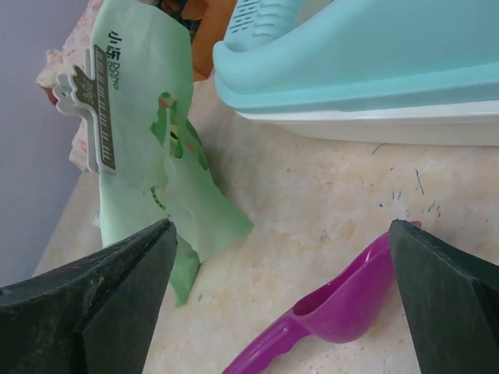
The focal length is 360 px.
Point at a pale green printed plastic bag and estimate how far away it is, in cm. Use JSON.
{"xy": [157, 186], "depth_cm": 34.4}
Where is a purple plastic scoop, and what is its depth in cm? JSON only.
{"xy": [331, 315], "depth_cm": 24.9}
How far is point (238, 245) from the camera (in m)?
0.41
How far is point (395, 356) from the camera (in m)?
0.27
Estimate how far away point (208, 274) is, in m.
0.42
